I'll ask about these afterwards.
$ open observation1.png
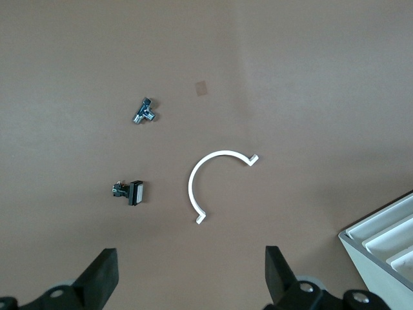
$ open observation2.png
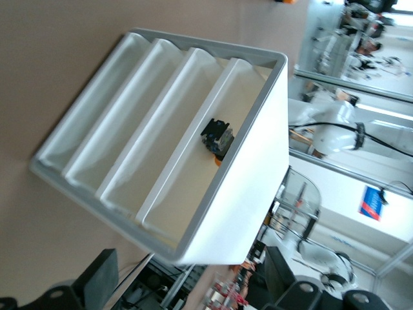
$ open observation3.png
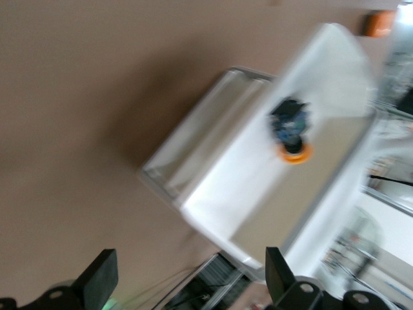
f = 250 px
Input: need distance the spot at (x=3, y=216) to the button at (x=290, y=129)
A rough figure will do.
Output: Approx. 0.41 m
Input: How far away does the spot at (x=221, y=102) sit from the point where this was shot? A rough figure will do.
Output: Approx. 0.49 m
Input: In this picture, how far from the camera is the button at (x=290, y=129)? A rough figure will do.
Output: Approx. 0.37 m
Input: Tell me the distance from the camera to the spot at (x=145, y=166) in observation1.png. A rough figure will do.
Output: Approx. 0.56 m
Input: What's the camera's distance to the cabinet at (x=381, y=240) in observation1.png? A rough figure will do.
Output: Approx. 0.50 m
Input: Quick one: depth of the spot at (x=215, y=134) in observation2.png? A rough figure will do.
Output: Approx. 0.33 m
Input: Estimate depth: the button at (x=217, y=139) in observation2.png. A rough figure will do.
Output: Approx. 0.33 m
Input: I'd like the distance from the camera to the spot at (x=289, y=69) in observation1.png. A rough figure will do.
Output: Approx. 0.55 m
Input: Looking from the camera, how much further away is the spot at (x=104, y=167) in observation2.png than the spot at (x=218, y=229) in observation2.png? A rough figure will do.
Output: Approx. 0.06 m
